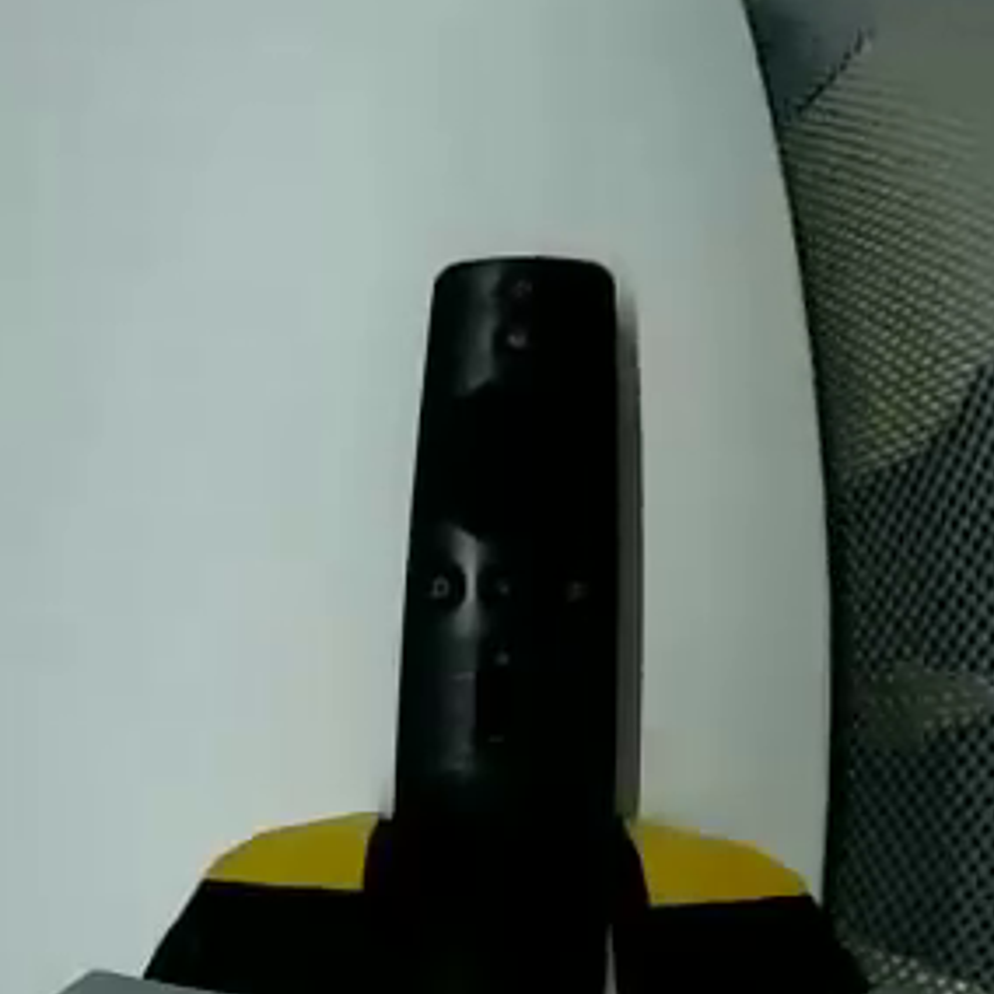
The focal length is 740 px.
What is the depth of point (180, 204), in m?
0.174
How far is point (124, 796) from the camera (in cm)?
12.7
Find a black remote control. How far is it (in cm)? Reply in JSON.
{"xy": [495, 855], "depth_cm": 10.1}
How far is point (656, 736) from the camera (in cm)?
13.1
